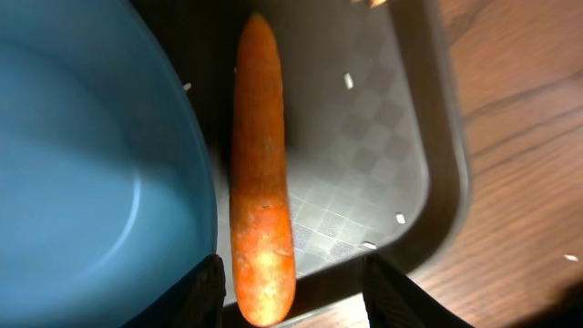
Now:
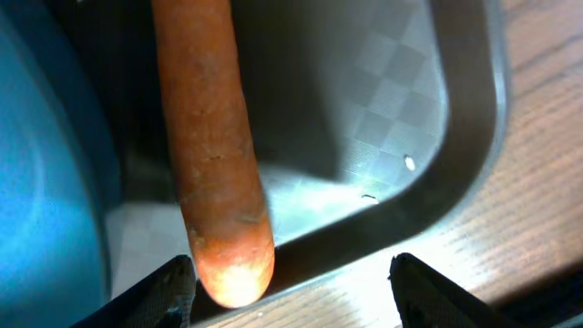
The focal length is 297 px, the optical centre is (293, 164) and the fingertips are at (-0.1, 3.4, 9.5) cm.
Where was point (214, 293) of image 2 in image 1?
[248, 311]
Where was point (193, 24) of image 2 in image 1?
[261, 119]
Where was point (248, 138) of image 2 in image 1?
[286, 195]
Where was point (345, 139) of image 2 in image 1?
[352, 198]
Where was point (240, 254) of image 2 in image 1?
[273, 279]
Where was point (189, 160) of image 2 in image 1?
[247, 207]
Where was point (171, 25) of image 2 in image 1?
[247, 118]
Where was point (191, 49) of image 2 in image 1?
[258, 134]
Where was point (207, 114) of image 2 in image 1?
[264, 176]
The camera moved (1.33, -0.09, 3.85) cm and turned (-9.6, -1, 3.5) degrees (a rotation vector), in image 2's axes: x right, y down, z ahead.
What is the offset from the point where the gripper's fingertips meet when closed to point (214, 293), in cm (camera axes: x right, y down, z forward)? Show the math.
Same point in image 1: (248, 311)
Lens distortion: small
Corrected for the turn = (248, 311) rotated by (9.6, 1, -3.5) degrees = (263, 255)
Parallax in x = 263 - 214 = 49 px
Pixels from centre = 263 - 293 = -30 px
Depth = (focal length * move right - pixels from centre * move ahead) / parallax = (297 * 1.33 - (-30) * 3.85) / 49 = (395.01 - (-115.5)) / 49 = 510.51 / 49 = 10.4 cm
Right of the camera = (x - centre x) * depth / focal length = (214 - 293) * 10.4 / 297 = -2.8 cm
Down from the camera = (y - centre y) * depth / focal length = (293 - 164) * 10.4 / 297 = 4.5 cm
From the fingertips = (right, down, depth) - fingertips = (-2.8, 4.5, 10.4) - (-0.1, 3.4, 9.5) = (-2.7, 1.1, 0.9) cm
Between the fingers? maybe
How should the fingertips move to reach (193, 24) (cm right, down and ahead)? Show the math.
Same point in image 1: (261, 119)
Lens distortion: small
Corrected for the turn = (261, 119) rotated by (9.6, 1, -3.5) degrees = (261, 68)
Parallax in x = 261 - 193 = 68 px
Pixels from centre = 261 - 293 = -32 px
Depth = (focal length * move right - pixels from centre * move ahead) / parallax = (297 * 1.33 - (-32) * 3.85) / 68 = (395.01 - (-123.2)) / 68 = 518.21 / 68 = 7.6 cm
Right of the camera = (x - centre x) * depth / focal length = (193 - 293) * 7.6 / 297 = -2.6 cm
Down from the camera = (y - centre y) * depth / focal length = (24 - 164) * 7.6 / 297 = -3.6 cm
From the fingertips = (right, down, depth) - fingertips = (-2.6, -3.6, 7.6) - (-0.1, 3.4, 9.5) = (-2.5, -7.0, -1.9) cm
Between the fingers? no
